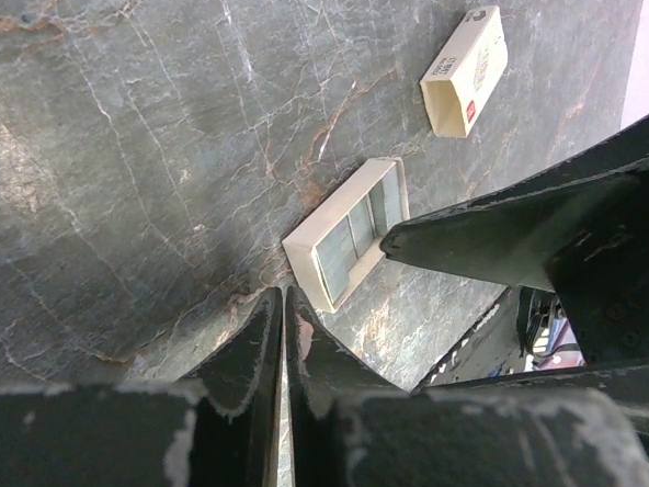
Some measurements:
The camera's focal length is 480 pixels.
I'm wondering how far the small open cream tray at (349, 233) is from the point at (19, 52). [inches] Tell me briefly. 4.3 in
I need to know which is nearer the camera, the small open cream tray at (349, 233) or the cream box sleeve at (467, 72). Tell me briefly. The small open cream tray, it seems.
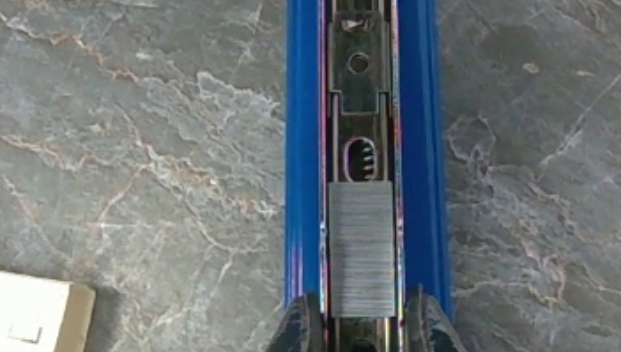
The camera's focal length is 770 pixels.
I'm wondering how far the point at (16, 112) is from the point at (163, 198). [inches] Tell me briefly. 1.6 in
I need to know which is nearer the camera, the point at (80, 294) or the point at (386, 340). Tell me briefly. The point at (386, 340), it seems.
